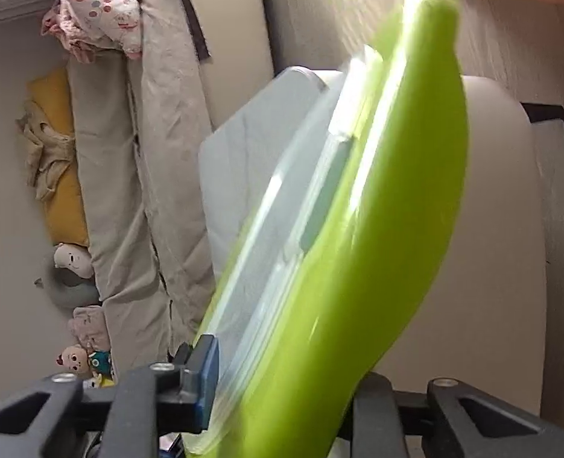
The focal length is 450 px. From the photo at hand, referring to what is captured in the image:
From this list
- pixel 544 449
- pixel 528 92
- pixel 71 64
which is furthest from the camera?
pixel 71 64

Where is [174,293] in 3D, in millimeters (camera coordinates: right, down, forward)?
(-325, 196, 1330)

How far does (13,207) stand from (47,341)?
2.152ft

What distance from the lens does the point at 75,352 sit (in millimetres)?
1860

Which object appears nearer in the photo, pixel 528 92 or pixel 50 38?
pixel 528 92

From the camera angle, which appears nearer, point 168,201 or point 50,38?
point 168,201

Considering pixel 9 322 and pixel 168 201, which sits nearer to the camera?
pixel 168 201

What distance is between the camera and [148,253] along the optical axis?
69.68 inches

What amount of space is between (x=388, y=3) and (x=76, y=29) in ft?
3.34

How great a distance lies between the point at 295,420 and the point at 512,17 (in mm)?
659

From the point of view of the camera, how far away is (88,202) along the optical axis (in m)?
1.71

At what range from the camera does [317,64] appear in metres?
1.14

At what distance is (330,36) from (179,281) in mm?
785

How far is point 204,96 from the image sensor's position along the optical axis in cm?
121.3

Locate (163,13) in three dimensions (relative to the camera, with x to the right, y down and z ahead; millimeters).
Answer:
(-330, -621, 1152)

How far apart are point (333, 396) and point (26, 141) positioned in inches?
79.29

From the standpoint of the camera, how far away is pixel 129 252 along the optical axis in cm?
174.6

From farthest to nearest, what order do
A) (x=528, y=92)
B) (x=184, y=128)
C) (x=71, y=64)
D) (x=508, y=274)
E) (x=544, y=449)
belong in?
(x=71, y=64) > (x=184, y=128) > (x=528, y=92) > (x=508, y=274) > (x=544, y=449)

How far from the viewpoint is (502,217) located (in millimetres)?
399

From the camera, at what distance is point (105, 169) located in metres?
1.71

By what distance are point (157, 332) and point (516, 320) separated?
161.9cm

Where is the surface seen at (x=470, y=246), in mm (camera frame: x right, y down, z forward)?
(174, 14, 390)

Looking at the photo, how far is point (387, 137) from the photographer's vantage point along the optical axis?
8.4 centimetres
